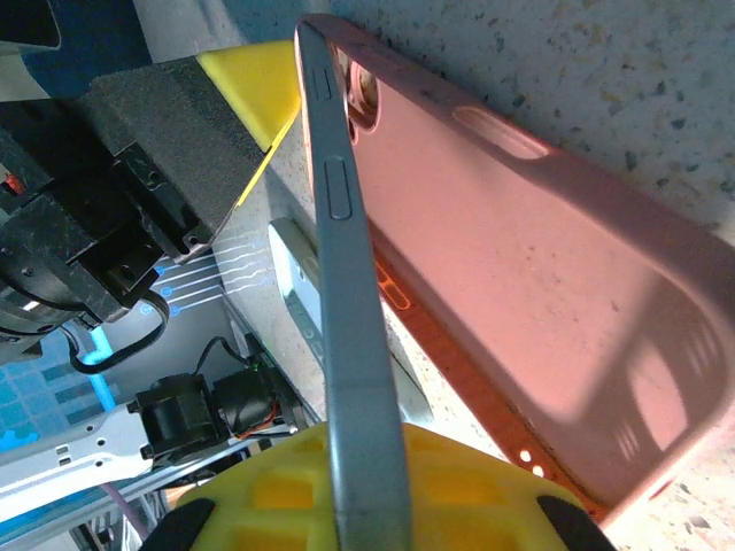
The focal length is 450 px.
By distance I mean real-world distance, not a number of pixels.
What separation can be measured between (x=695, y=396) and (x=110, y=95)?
166 mm

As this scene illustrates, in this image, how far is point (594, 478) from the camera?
90 millimetres

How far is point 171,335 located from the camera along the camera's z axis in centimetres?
77.1

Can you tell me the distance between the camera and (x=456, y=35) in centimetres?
9.8

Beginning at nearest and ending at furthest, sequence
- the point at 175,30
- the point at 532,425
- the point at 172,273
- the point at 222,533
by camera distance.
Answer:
the point at 222,533
the point at 532,425
the point at 175,30
the point at 172,273

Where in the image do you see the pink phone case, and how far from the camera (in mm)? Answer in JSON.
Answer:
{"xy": [517, 253], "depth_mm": 88}

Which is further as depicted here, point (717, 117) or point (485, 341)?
point (485, 341)

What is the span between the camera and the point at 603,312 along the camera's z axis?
75mm

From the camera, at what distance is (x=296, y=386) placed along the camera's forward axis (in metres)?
0.425

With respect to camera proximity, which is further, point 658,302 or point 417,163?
point 417,163

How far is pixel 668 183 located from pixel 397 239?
7.3cm

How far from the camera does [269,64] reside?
148 millimetres

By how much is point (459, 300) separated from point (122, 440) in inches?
16.92

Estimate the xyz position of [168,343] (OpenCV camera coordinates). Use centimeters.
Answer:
(-34.5, 11.0, 77.0)

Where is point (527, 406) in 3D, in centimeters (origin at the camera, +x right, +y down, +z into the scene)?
(3.6, 2.9, 10.3)

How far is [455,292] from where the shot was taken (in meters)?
0.114

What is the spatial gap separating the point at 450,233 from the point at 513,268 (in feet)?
0.065

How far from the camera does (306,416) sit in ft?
1.451
